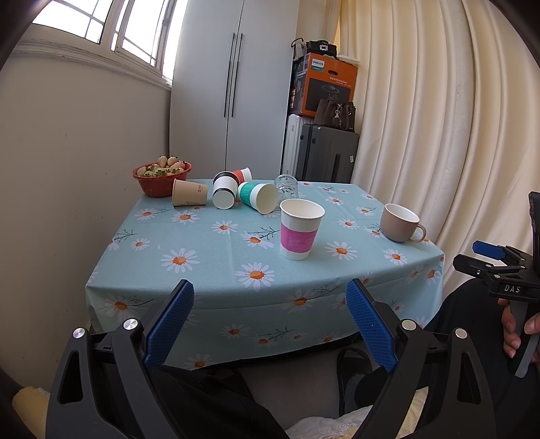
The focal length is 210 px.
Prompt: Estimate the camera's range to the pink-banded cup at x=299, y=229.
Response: about 0.320 m

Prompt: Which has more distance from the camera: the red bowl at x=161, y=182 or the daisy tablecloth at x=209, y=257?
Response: the red bowl

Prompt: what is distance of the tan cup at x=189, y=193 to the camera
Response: about 0.468 m

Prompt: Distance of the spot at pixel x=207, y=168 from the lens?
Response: about 1.715 m

